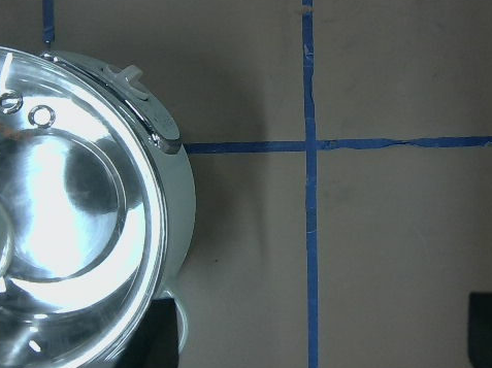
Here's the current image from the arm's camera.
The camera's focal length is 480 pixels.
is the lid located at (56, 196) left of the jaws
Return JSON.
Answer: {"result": true}
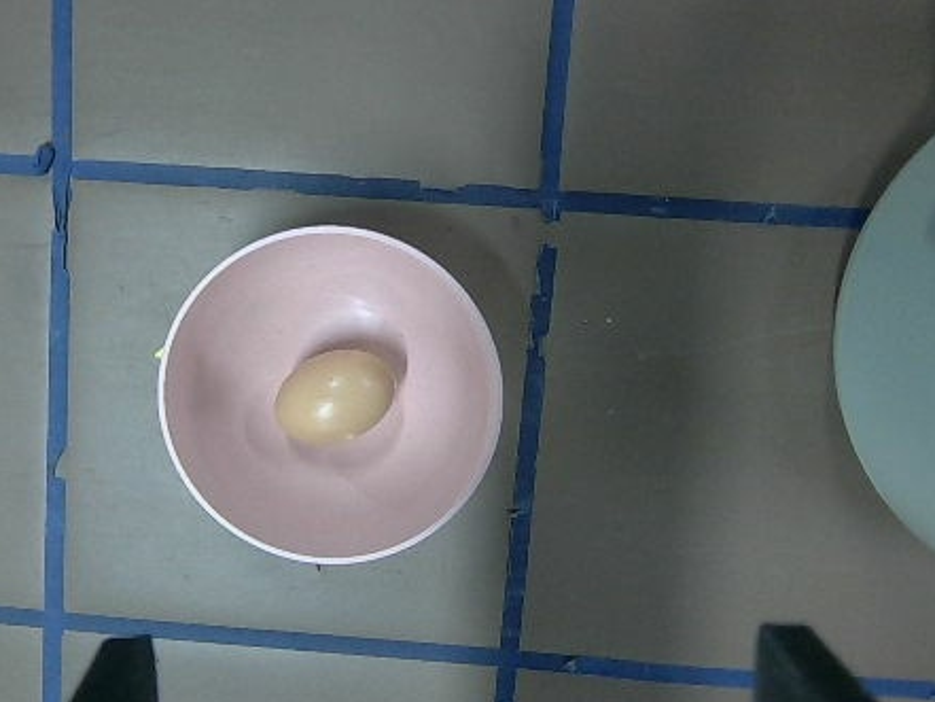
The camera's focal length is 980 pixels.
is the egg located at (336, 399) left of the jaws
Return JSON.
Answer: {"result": true}
